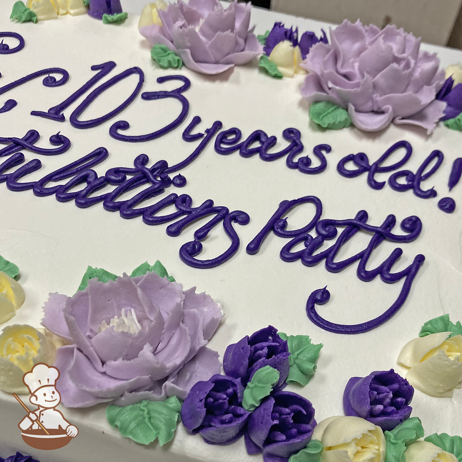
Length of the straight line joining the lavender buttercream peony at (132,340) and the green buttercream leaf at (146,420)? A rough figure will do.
0.04 m
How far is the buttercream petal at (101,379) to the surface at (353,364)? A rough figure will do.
0.13 m
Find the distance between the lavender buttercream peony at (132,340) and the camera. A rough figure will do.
0.36 m
